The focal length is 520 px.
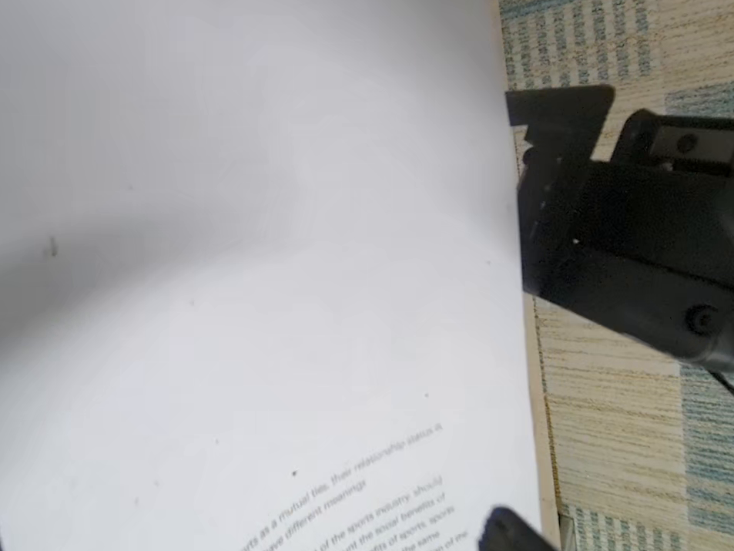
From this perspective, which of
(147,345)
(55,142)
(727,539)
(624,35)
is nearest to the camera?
(55,142)

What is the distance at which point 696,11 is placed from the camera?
438 millimetres

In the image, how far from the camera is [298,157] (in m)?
0.14

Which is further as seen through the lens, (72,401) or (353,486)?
(353,486)

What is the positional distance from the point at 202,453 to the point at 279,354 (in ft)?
0.11

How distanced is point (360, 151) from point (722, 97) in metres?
0.41

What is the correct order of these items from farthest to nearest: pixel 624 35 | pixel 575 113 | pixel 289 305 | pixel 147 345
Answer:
pixel 624 35, pixel 575 113, pixel 289 305, pixel 147 345

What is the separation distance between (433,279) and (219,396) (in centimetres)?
9.6

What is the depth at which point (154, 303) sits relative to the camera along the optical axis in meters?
0.11

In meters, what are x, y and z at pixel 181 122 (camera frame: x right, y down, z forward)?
(-0.043, -0.033, 0.110)

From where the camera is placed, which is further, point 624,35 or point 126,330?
point 624,35

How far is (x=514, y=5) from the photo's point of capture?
0.48 m

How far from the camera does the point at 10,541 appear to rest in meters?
0.09

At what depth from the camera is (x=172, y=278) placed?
11.2 cm

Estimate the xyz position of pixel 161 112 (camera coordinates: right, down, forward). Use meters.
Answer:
(-0.046, -0.034, 0.106)

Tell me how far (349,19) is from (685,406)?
1.703 feet

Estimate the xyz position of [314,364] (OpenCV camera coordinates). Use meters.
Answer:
(-0.017, 0.025, 0.155)

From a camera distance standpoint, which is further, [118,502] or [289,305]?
[289,305]

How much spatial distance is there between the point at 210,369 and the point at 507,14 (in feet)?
1.51

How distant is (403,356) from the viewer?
0.19 metres

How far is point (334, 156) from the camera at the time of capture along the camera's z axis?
15.4 centimetres

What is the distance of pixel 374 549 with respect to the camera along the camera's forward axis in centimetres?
18.9

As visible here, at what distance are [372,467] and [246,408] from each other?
0.06 m
